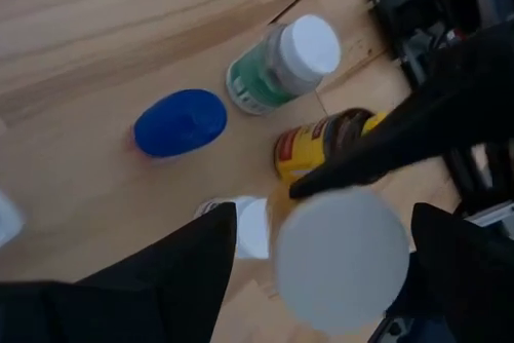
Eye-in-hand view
Input: From the camera's view, which side of the white cap located at (342, 261) faces away from the blue-capped bottle located at (180, 122), right or left, so a sideways reach there won't hit the blue-capped bottle located at (180, 122)?
A: right B: left
Output: A
Input: Which way would a fan aimed from the blue-capped bottle located at (180, 122) at the green-labelled bottle located at (286, 60) push the air, right or left as seen by the camera?
A: left B: right
Output: B
Input: Would the NumPy slice img[:, img.shape[1] // 2:] include the white cap located at (342, 261)?
A: no B: yes
Output: B
Input: If a printer prints this photo starting from its bottom edge, which of the white cap located at (342, 261) or the blue-capped bottle located at (180, 122) gets printed first?
A: the white cap B: the blue-capped bottle
Output: A
